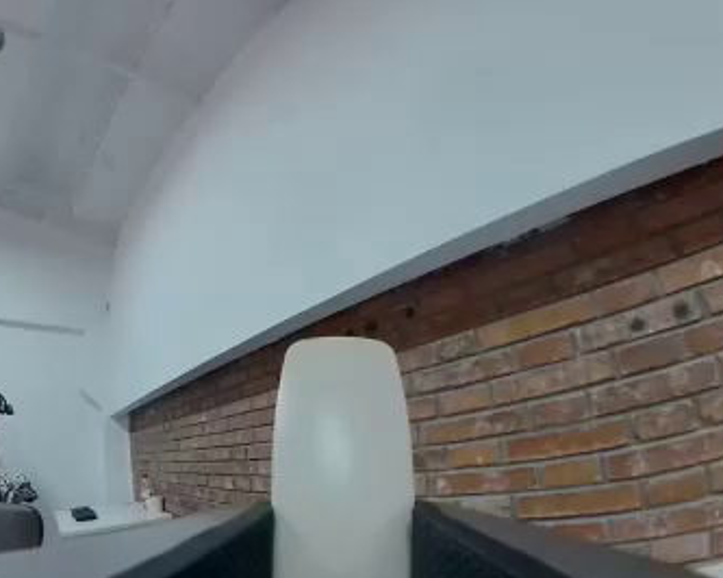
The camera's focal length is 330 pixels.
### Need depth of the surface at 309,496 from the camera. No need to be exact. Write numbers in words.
ninety millimetres

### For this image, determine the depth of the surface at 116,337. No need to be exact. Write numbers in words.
two thousand one hundred thirty-eight millimetres

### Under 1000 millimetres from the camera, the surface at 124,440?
no

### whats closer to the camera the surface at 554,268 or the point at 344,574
the point at 344,574

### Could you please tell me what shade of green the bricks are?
They're reddish-brown and tan, not green.

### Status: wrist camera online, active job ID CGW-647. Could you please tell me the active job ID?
CGW-647

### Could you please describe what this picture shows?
A smooth, pale, rounded object stands between two dark gripper parts in a room with a brick lower wall, a white upper wall and a white table in the background.

